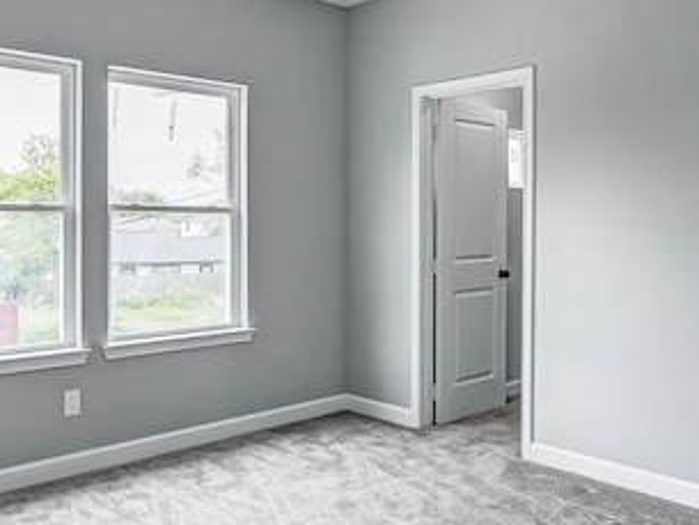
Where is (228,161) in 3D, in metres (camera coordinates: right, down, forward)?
(-0.75, -0.62, 4.59)

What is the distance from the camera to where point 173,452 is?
424 centimetres

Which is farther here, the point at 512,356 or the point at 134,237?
the point at 512,356

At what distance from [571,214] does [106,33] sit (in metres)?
2.61

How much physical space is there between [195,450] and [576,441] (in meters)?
2.06

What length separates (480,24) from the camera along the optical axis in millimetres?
4320

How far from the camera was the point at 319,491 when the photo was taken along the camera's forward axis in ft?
12.1

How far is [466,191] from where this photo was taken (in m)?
5.04

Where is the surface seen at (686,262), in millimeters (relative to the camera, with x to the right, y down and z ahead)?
(1545, -4, 3533)

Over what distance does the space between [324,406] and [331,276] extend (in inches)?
34.2

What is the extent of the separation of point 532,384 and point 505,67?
175 cm

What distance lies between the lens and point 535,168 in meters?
4.08

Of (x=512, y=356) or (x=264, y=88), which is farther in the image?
(x=512, y=356)

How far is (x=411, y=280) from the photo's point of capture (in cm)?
482

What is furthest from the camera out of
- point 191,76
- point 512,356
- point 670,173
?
point 512,356

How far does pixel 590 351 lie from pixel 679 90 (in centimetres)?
134

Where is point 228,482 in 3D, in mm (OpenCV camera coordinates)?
(-604, 1083, 3778)

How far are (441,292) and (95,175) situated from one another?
225 centimetres

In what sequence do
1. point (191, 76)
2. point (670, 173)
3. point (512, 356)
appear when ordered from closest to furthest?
point (670, 173) < point (191, 76) < point (512, 356)

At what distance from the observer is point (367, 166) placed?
5.04 meters

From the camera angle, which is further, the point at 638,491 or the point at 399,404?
the point at 399,404

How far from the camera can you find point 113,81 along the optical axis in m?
4.02

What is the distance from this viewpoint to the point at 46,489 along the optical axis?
366cm
